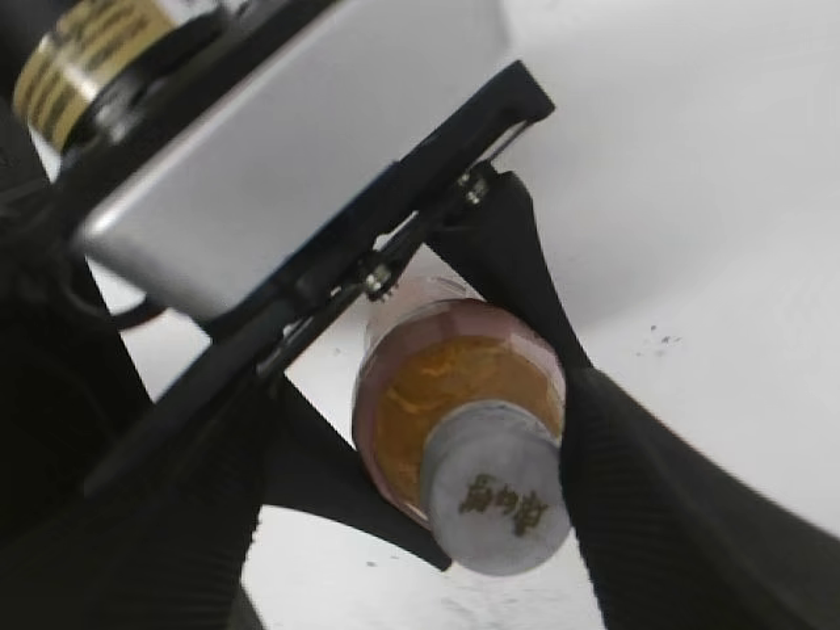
[request] How big is the sideways gap from the hand to the cap @ x=499, y=502, and which way?
[reply] 1.5 centimetres to the right
[request] Need depth of the cap @ x=499, y=502 from the camera.
[A] 2.0 centimetres [B] 3.7 centimetres [C] 6.6 centimetres [D] 12.0 centimetres
[reply] D
[request] According to the camera on the gripper, do we move up or down to point at the cap @ x=499, y=502?
[A] up [B] down
[reply] B
